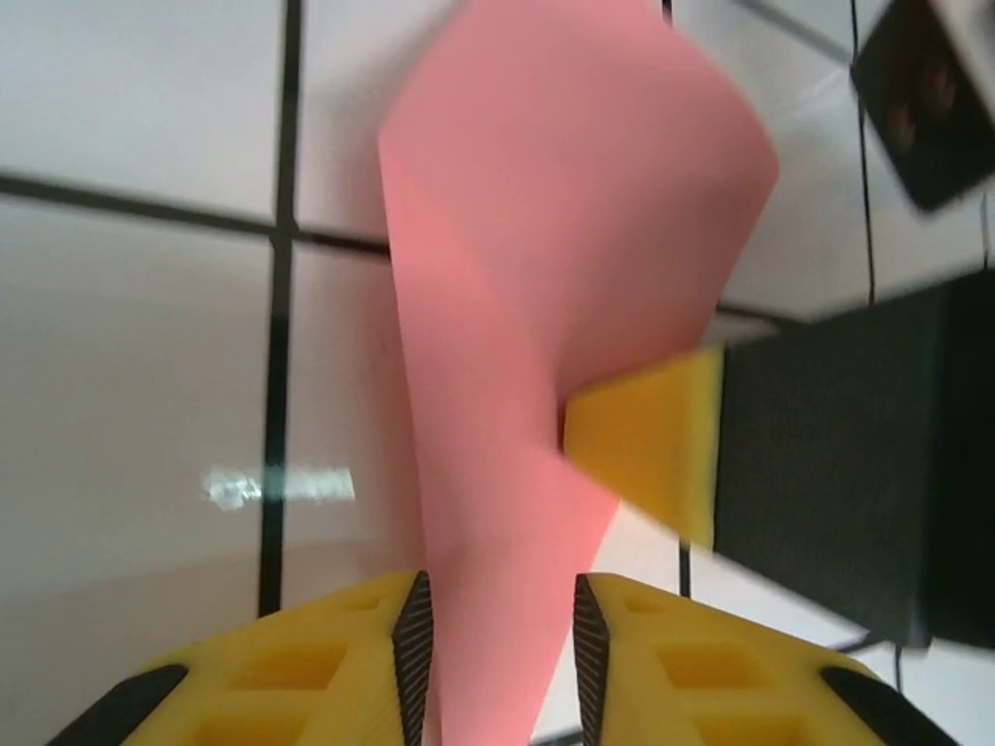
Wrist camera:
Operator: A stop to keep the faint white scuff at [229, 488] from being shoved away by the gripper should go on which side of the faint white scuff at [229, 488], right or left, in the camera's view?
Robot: Left.
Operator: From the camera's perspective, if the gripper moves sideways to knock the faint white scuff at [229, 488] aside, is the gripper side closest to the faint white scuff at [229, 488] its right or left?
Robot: Left.
